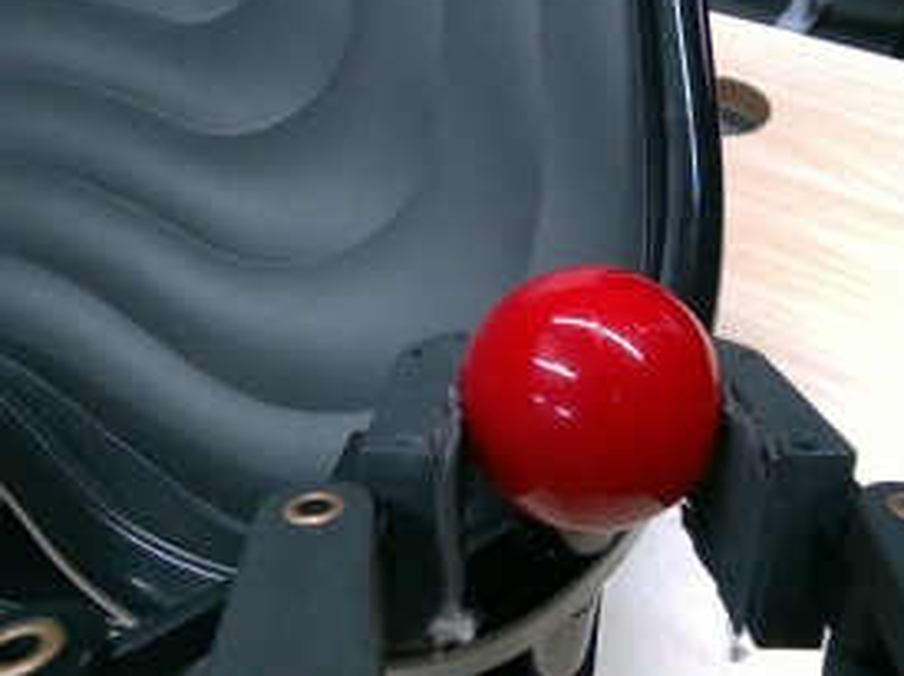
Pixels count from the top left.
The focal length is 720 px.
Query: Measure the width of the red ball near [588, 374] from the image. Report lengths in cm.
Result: 3.1 centimetres
